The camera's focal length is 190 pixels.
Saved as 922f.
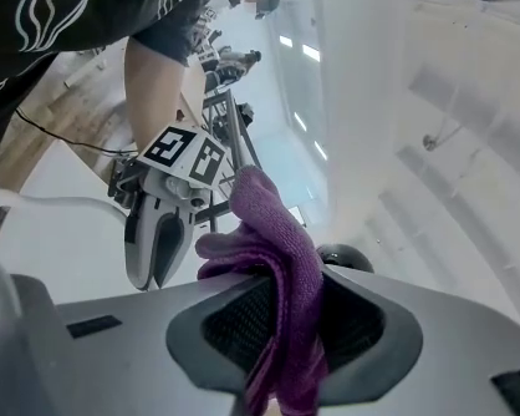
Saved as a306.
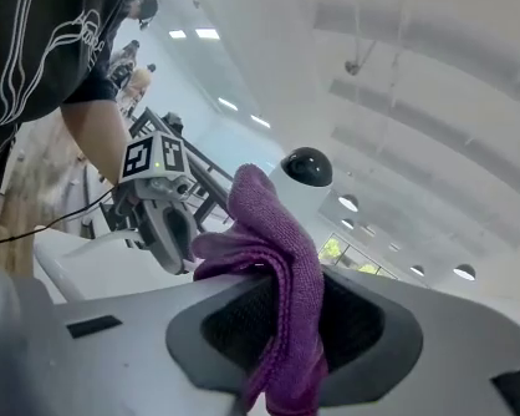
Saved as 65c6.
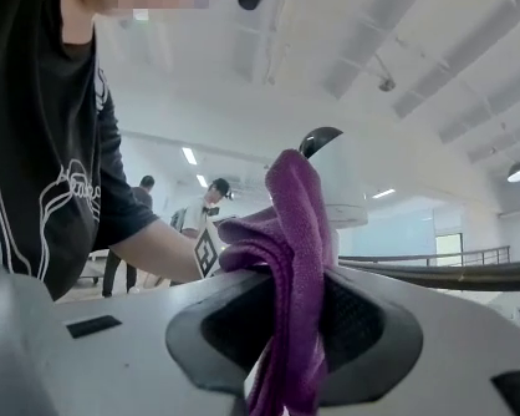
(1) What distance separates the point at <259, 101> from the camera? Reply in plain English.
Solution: Somewhere near 8.9 ft.
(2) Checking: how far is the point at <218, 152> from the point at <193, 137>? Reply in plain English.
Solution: They're about 1.4 ft apart.
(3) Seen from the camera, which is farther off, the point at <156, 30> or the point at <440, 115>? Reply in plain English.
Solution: I'd go with the point at <440, 115>.
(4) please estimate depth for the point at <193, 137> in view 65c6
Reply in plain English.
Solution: The point at <193, 137> in view 65c6 sits about 8.5 ft away.
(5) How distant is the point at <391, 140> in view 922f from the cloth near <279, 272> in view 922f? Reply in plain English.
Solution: They're about 13.7 ft apart.
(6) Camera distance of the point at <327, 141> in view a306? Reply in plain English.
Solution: Roughly 16.6 ft.
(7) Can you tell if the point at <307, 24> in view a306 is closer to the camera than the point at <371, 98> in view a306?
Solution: yes
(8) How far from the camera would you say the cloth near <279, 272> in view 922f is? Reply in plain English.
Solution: Estimated at 0.3 ft.
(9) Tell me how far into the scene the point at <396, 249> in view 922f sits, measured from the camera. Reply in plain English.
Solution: About 13.9 ft from the camera.
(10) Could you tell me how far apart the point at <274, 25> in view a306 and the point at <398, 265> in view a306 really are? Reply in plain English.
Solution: Just about 26.4 ft.
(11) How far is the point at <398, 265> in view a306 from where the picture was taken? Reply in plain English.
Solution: It's roughly 19.1 ft from the lens.
